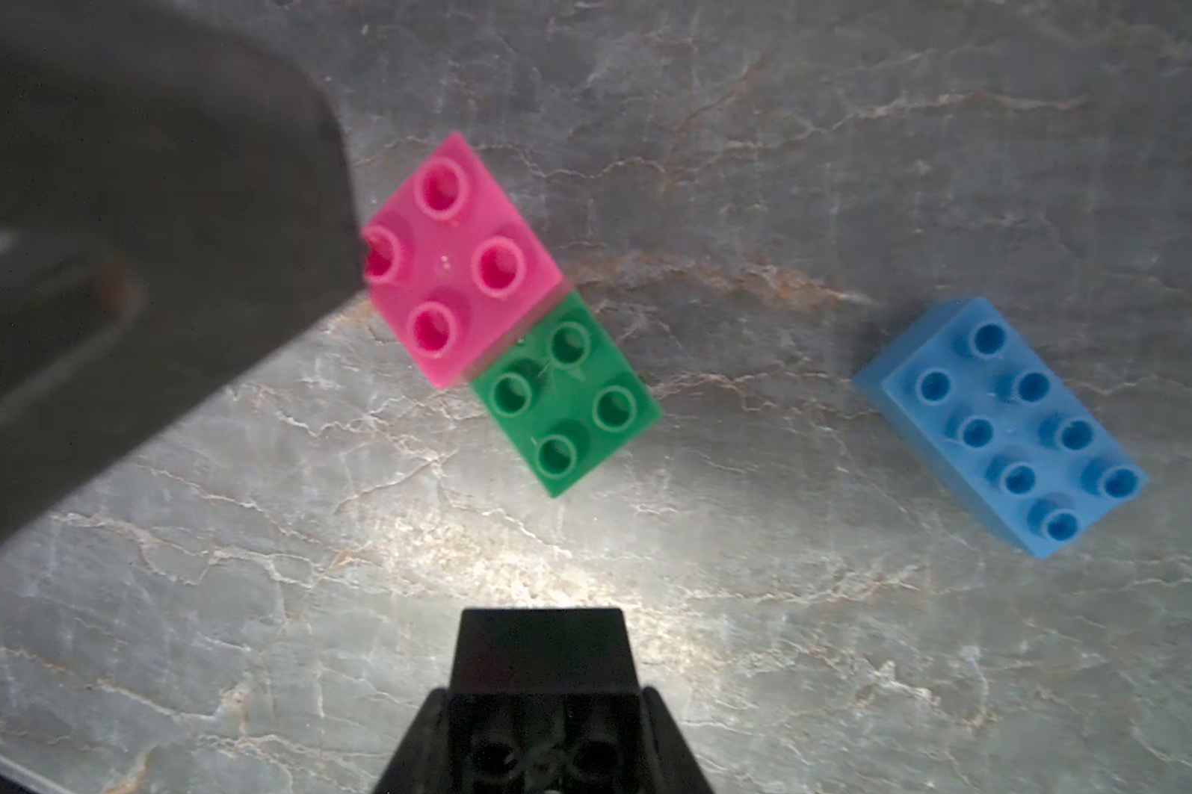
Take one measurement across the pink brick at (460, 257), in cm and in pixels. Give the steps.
Real size ≈ 3.1 cm
Edges: (382, 315), (519, 214)
Apparent size = √((519 - 382)² + (315 - 214)²) = 170 px
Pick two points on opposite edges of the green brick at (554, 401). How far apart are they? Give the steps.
Real size ≈ 2.9 cm
Edges: (509, 436), (620, 352)
Apparent size = √((620 - 509)² + (436 - 352)²) = 139 px
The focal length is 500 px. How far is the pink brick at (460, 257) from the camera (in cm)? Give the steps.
Depth = focal length · real size / apparent size = 500 · 3.1 / 170 = 9.1 cm
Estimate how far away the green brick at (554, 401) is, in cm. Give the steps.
Depth = focal length · real size / apparent size = 500 · 2.9 / 139 = 10.4 cm
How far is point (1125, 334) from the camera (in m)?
0.144
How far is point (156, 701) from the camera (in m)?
0.217
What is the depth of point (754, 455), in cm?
16.3
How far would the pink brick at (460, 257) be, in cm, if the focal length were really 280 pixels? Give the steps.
Depth = focal length · real size / apparent size = 280 · 3.1 / 170 = 5.1 cm
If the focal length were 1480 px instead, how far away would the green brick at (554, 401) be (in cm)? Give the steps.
Depth = focal length · real size / apparent size = 1480 · 2.9 / 139 = 30.9 cm
